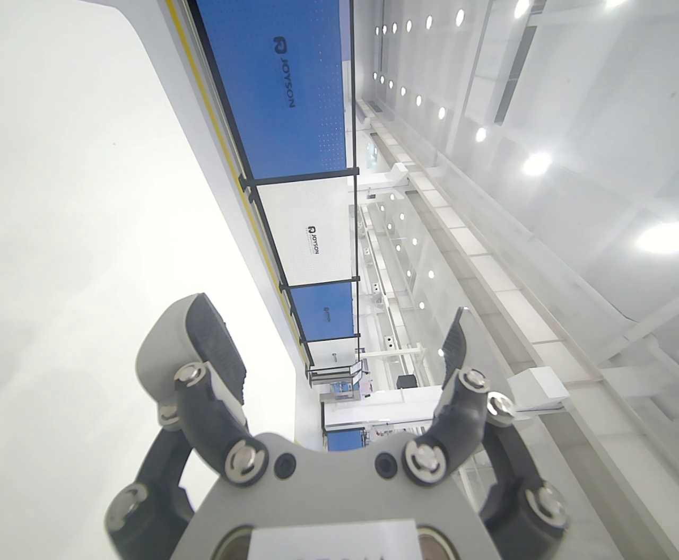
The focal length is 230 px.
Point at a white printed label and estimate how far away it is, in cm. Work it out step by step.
Location: (368, 539)
Edges: (251, 539), (417, 539)
Apparent size = 417 - 251 = 166 px
True size ≈ 3.4 cm
Depth = focal length · true size / apparent size = 230 · 3.4 / 166 = 4.7 cm
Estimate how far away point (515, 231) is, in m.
3.35
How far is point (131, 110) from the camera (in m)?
0.23
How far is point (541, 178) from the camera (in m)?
2.95
